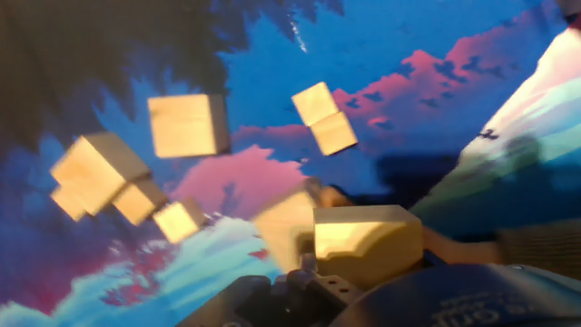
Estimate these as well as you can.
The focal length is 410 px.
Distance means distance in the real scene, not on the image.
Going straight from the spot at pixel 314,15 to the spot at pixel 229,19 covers 3.0 in.
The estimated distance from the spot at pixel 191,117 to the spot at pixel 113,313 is 9.4 in.
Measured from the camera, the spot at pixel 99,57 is 15.3 in away.
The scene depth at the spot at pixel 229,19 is 14.6 in.
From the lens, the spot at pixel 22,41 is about 15.4 in away.
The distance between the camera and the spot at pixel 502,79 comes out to 14.2 in.
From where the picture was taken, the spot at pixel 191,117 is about 13.4 in away.
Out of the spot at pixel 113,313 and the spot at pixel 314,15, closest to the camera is the spot at pixel 314,15.
